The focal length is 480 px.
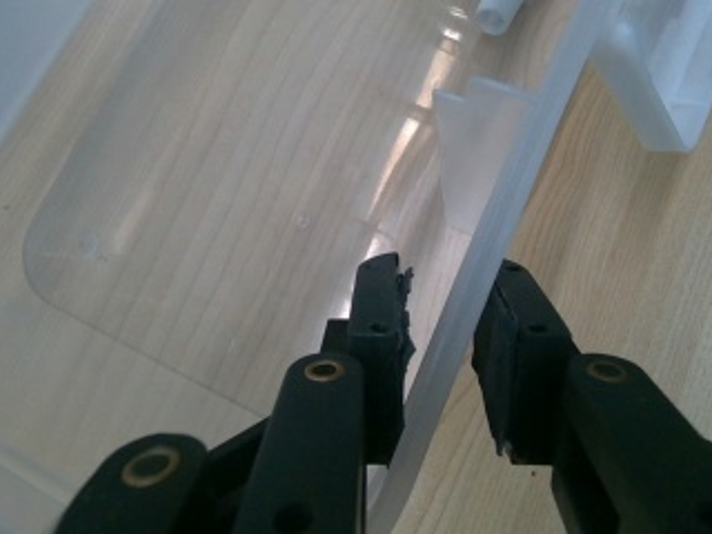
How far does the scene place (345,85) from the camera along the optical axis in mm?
199

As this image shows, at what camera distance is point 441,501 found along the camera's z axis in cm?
16.4

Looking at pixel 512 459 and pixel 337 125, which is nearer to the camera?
pixel 512 459

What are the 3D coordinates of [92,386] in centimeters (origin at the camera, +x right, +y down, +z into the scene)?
(-10.3, 4.7, 19.6)

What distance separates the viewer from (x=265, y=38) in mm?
210

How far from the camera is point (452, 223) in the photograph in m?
0.18

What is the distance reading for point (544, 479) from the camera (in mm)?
159

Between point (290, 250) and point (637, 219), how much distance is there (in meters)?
0.13

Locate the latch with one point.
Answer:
(686, 76)

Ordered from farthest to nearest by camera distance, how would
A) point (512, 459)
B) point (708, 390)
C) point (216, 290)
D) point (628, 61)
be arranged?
point (216, 290) > point (708, 390) > point (628, 61) > point (512, 459)

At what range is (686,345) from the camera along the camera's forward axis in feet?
0.51

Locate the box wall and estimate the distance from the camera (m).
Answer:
(497,210), 0.085 m

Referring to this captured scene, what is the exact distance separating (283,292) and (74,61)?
151 millimetres

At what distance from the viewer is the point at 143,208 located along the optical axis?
0.21m

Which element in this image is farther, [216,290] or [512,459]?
[216,290]

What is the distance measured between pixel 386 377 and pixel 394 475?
1.8 centimetres

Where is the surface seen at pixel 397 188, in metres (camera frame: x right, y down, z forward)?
(0.016, -0.031, 0.187)

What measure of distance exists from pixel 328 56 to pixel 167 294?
0.12 m

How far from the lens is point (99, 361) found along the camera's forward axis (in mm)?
198
